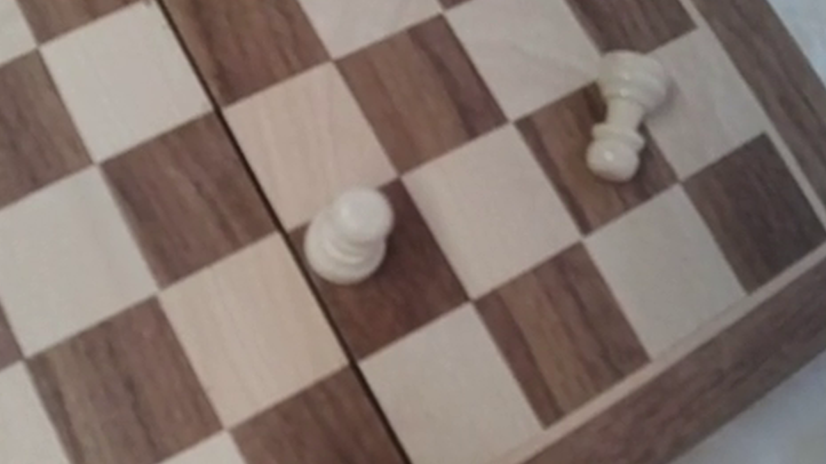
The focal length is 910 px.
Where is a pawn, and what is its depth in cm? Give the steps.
Pixel: (635, 82)
Edge pixels: (614, 180), (639, 56)
Span in pixels = sqrt((639 - 614)**2 + (180 - 56)**2) = 126 px
True span ~ 2.8 cm
Depth = focal length * true span / span in pixels = 910 * 2.8 / 126 = 20.2 cm
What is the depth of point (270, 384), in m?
0.178
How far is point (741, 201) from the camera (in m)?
0.202
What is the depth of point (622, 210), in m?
0.197
